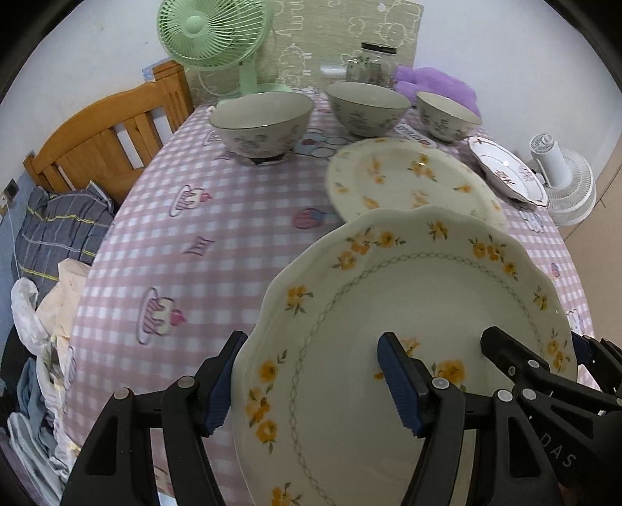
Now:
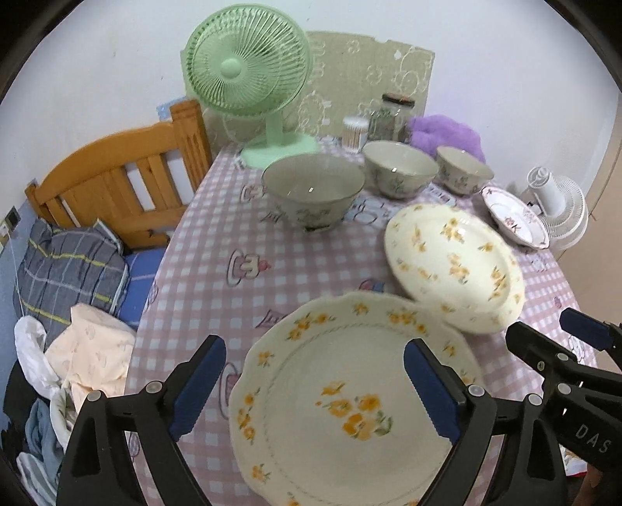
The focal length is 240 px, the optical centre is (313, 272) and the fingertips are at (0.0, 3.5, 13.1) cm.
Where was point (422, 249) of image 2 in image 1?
[379, 182]
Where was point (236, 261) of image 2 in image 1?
[182, 195]
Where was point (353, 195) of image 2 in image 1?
[291, 119]
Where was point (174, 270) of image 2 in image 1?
[130, 208]
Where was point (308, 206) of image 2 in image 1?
[242, 132]
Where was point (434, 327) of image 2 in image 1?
[366, 256]
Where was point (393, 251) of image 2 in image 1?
[334, 176]
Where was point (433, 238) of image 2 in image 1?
[396, 172]
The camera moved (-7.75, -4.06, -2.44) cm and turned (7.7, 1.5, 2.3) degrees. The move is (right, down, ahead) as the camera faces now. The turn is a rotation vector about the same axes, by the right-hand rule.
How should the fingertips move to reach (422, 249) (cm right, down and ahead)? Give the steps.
In image 1: (379, 182)
Lens distortion: too large to triangulate
Depth ≈ 28.8 cm
Right of the camera ≈ 14.2 cm
Down from the camera ≈ -2.9 cm
From the fingertips = (right, down, depth) - fingertips = (14.2, -2.9, 28.8) - (0.0, 3.5, 13.1) = (14.2, -6.4, 15.7) cm
Between the fingers? no
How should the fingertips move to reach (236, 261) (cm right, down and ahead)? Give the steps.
In image 1: (182, 195)
Lens distortion: too large to triangulate
Depth ≈ 28.5 cm
Right of the camera ≈ -9.5 cm
Down from the camera ≈ -1.3 cm
From the fingertips = (right, down, depth) - fingertips = (-9.5, -1.3, 28.5) - (0.0, 3.5, 13.1) = (-9.5, -4.8, 15.4) cm
Between the fingers? no
